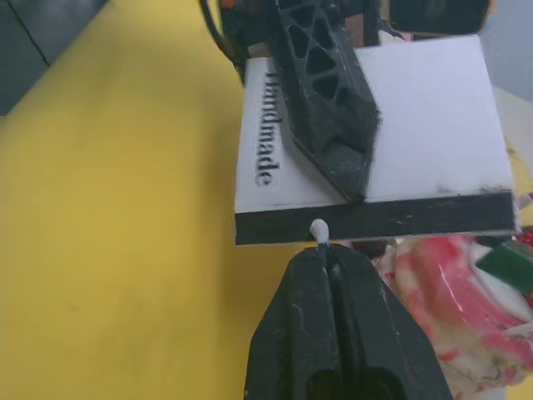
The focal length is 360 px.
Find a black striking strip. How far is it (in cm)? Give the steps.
Position in the image: (488, 212)
Edge pixels: (237, 225), (512, 211)
Size in pixels = sqrt((512 - 237)**2 + (225 - 211)**2) = 275 px
Real size ~ 7.5 cm
Depth = focal length * real size / size in pixels = 360 * 7.5 / 275 = 9.8 cm
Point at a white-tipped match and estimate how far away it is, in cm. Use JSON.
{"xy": [319, 230], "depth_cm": 10.0}
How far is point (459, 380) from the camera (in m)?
0.15
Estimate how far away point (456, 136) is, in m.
0.10
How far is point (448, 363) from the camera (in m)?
0.15
